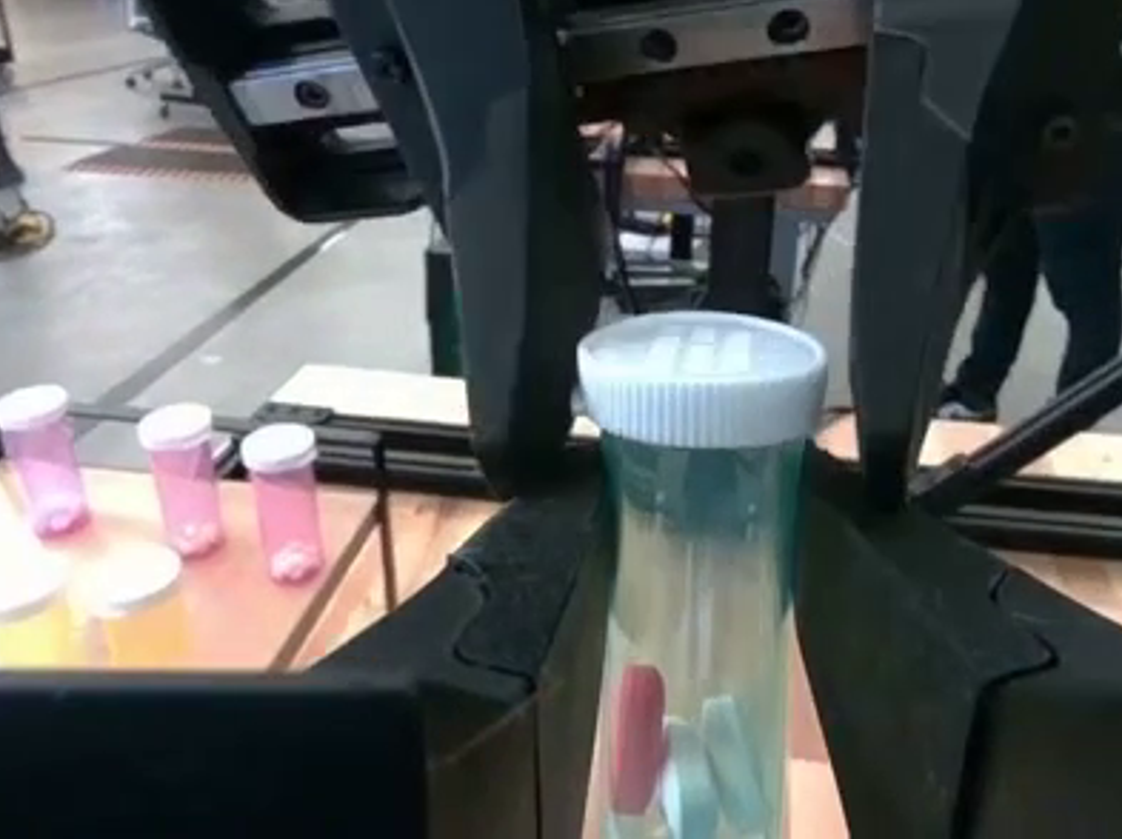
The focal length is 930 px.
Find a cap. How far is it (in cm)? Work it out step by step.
Location: (700, 380)
Opposite edges: (580, 379), (823, 379)
Size in the image = 823 - 580 = 243 px
Real size ≈ 2.6 cm
Distance from the camera = focal length × real size / size in the image = 930 × 2.6 / 243 = 10.0 cm
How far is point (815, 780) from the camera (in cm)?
45.8
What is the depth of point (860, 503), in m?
0.09
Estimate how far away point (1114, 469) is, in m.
0.71
